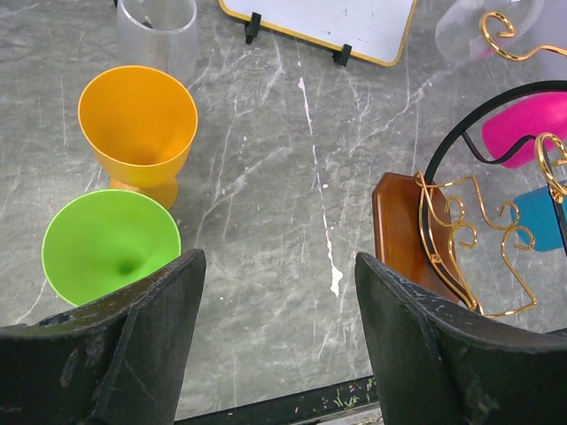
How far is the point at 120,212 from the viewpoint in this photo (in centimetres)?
26.0

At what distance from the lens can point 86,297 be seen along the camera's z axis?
0.237m

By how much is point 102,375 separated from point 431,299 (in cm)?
7.9

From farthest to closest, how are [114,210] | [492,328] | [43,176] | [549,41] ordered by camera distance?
[549,41] > [43,176] > [114,210] > [492,328]

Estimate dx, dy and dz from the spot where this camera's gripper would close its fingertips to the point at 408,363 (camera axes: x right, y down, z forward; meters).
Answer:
(0.029, 0.017, -0.068)

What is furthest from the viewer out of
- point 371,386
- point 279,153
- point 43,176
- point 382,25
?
point 382,25

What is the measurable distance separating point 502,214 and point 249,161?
0.453 m

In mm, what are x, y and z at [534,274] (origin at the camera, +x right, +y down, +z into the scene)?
(430, 103, 584)

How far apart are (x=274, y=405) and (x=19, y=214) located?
34.2cm

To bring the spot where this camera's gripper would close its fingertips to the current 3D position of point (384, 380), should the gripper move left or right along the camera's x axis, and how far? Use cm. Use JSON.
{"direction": "right", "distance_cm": 2.7}

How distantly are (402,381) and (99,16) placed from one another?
532mm

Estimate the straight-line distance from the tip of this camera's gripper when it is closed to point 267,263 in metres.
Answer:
0.284

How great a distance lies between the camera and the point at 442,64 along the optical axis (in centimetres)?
65.0

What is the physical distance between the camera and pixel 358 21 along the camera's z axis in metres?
0.529

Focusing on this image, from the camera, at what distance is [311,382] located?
0.409 m

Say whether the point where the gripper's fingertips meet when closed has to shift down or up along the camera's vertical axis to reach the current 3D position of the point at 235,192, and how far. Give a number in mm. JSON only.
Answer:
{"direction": "up", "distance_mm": 47}

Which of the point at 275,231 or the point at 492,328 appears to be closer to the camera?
the point at 492,328

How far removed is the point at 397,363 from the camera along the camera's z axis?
3.51 inches

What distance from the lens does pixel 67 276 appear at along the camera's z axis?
0.233 m

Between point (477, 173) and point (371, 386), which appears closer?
point (371, 386)

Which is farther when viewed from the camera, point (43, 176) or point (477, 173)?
point (477, 173)

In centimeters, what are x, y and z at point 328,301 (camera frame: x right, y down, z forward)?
(5.8, 11.1, 44.3)

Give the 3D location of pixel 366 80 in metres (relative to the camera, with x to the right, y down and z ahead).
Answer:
(0.138, -0.222, 0.569)

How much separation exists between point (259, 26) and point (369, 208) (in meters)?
0.305

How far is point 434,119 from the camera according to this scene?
23.65 inches

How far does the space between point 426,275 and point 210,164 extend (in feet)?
1.097

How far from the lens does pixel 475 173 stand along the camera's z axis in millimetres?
600
